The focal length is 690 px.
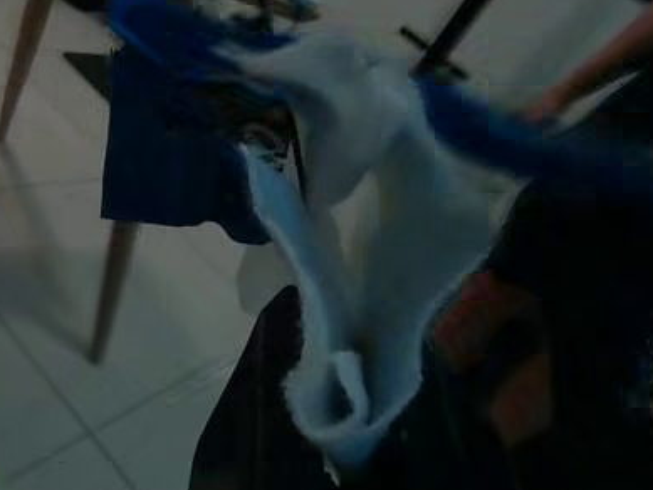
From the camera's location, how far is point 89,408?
1.207m

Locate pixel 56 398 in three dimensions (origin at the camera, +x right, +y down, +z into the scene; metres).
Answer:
(-0.470, 0.267, 1.174)

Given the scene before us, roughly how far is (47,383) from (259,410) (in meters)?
1.236

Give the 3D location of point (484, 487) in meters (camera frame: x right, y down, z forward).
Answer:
(0.015, 0.024, 0.069)

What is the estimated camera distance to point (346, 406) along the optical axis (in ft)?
0.233

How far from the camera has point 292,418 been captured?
0.071 meters

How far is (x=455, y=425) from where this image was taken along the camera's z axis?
0.073 m

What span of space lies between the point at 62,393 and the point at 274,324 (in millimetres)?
1229

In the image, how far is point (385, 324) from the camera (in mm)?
73

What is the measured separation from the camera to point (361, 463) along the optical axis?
7.2cm

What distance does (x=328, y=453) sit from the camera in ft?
0.229

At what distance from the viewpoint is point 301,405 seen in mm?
71
